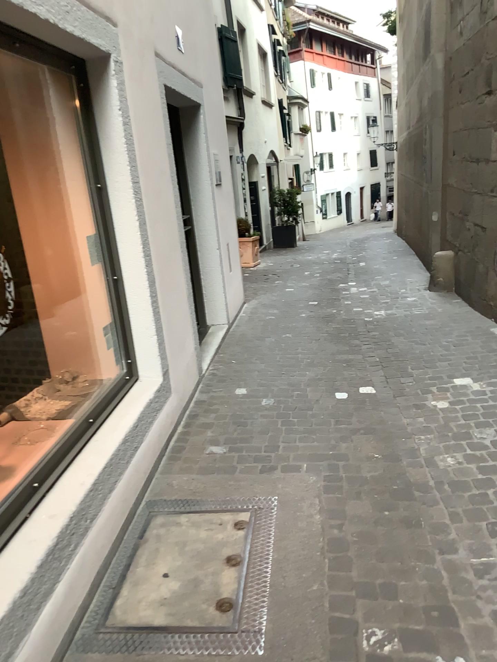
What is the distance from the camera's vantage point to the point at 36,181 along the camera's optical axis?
9.32ft

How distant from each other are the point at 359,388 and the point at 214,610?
2.14 m

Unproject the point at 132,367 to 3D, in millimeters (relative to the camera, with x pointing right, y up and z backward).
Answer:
(-669, -218, -3139)

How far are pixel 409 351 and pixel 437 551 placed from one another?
242cm

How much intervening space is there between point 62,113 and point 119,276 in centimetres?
87

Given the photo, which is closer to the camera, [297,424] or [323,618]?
[323,618]

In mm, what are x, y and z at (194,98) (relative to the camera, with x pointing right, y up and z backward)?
(-456, 1902, -4535)

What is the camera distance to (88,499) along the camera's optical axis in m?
2.12

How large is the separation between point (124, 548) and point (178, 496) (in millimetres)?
404

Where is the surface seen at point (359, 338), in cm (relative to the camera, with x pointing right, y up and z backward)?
(97, -9, -486)

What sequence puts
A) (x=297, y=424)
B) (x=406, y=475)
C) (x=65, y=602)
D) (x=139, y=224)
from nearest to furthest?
(x=65, y=602)
(x=406, y=475)
(x=139, y=224)
(x=297, y=424)

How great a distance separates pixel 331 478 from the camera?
270cm

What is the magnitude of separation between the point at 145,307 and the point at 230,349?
6.33 ft

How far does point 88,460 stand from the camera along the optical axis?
226cm

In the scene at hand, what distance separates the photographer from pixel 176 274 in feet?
11.8

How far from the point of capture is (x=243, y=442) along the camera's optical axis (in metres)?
3.14

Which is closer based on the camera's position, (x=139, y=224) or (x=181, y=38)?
(x=139, y=224)

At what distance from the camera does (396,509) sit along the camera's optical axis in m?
2.42

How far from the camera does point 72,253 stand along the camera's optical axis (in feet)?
9.64

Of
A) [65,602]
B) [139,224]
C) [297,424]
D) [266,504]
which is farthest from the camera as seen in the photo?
[297,424]

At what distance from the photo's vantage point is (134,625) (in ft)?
6.20

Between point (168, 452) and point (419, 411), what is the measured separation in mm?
1523

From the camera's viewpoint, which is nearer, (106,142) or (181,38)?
(106,142)
